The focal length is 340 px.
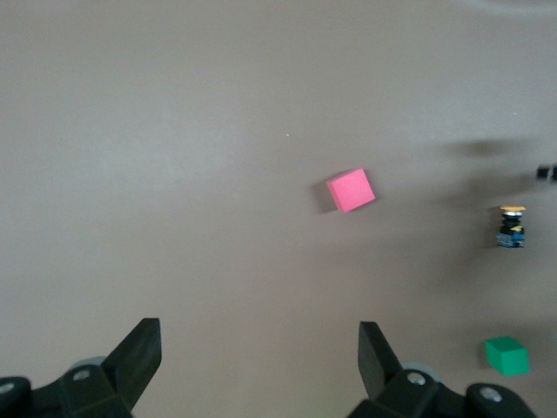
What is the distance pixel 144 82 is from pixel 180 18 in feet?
0.43

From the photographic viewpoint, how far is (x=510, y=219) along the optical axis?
629 millimetres

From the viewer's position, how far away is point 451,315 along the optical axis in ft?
2.22

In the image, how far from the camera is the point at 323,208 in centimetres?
64.8

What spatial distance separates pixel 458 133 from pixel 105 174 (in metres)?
0.67

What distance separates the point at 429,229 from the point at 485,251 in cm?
12.3

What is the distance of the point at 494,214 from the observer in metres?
0.66

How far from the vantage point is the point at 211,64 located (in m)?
0.61

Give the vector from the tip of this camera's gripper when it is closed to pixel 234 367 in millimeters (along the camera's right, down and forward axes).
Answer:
(-84, 251, 517)

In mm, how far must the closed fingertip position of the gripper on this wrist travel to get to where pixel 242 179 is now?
495

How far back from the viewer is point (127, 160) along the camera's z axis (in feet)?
2.08

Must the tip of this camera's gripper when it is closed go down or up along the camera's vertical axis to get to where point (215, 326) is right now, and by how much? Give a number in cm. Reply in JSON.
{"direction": "down", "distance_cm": 16.4}

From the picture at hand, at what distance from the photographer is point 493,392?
9.5 cm

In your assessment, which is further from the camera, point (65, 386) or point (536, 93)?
point (536, 93)

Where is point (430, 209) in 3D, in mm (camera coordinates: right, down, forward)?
(289, -6, 652)

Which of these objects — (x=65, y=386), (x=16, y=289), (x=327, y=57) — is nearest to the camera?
(x=65, y=386)

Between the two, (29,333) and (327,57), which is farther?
(29,333)

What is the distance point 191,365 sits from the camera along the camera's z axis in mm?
679

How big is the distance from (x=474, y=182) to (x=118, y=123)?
686mm

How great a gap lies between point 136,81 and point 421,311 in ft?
2.31

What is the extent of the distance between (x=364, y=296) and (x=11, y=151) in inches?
28.67

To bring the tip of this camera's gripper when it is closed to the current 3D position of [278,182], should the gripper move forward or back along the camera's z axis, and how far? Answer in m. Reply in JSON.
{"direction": "forward", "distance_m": 0.477}

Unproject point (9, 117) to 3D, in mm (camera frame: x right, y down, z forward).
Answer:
(-505, -177, 621)

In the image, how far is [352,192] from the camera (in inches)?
23.20

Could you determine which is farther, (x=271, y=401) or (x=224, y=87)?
(x=271, y=401)

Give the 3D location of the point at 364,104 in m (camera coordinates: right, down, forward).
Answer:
(0.155, -0.203, 0.628)

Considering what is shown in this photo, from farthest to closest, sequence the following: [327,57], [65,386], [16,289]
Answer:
[16,289], [327,57], [65,386]
